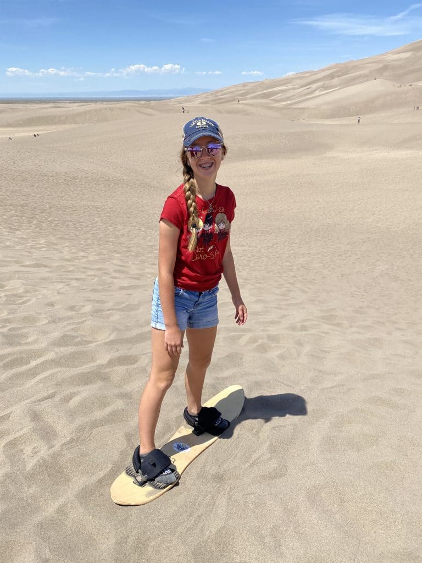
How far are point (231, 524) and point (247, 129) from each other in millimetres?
29186

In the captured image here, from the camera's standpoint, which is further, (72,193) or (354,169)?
(354,169)

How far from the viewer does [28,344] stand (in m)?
3.86

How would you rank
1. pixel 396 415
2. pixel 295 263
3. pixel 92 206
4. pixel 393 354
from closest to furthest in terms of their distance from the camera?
pixel 396 415, pixel 393 354, pixel 295 263, pixel 92 206

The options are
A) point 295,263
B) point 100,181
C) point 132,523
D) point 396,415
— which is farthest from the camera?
point 100,181

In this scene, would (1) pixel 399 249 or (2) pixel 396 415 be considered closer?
(2) pixel 396 415

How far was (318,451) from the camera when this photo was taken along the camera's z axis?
278cm

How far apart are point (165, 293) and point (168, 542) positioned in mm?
1228

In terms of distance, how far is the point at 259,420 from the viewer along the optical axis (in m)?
3.22

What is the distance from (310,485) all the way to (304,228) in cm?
1058

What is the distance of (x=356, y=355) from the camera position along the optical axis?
177 inches

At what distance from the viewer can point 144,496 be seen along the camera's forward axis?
238 centimetres

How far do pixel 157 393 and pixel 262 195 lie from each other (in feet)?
50.1

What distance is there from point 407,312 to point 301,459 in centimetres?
454

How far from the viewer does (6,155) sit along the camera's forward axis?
2123 cm

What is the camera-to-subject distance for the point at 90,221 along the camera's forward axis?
11586 mm

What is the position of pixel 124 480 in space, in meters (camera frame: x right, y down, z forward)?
(-0.50, 1.14, 2.48)

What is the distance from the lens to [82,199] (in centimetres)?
1458

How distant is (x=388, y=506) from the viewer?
91.1 inches

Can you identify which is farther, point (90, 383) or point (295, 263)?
point (295, 263)

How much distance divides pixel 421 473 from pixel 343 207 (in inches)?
517

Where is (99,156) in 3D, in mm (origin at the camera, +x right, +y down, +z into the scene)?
(-6194, -6958, 24125)

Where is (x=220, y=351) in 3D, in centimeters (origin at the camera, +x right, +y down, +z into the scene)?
(10, 70, 434)
